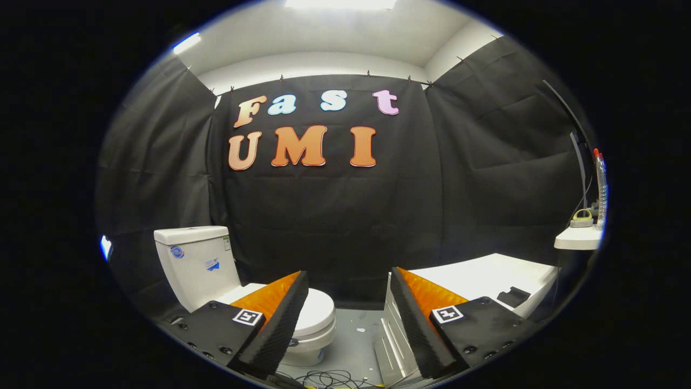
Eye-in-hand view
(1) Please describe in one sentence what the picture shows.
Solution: A fisheye view from a gripper shows a white toilet and a white basin-like fixture in a space hung with black cloth, on which colourful letters spell "Fast UMI".
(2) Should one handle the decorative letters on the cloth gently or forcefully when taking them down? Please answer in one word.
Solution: Gently
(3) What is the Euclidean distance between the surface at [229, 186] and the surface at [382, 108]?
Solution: ~1.347 m
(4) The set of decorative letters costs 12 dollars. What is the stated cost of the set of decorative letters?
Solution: The set of decorative letters costs 12 dollars.
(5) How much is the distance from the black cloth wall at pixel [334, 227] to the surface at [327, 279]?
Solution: ~0.416 m
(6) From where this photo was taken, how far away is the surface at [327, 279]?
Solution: ~1.077 m
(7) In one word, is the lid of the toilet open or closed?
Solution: Closed
